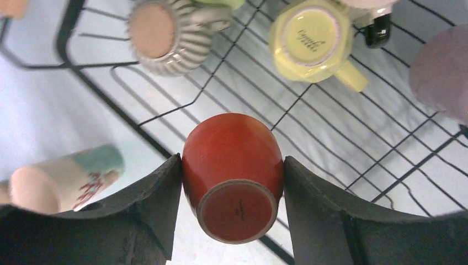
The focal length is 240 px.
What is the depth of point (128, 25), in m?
0.272
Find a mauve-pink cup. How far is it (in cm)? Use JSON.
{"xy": [439, 66], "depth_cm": 22.1}
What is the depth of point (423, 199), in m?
0.317
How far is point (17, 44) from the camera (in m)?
0.450
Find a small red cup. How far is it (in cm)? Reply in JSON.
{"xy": [231, 155], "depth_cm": 11.7}
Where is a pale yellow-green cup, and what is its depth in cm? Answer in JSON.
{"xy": [310, 32], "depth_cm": 19.5}
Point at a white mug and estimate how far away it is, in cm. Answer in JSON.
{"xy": [173, 27], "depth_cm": 25.9}
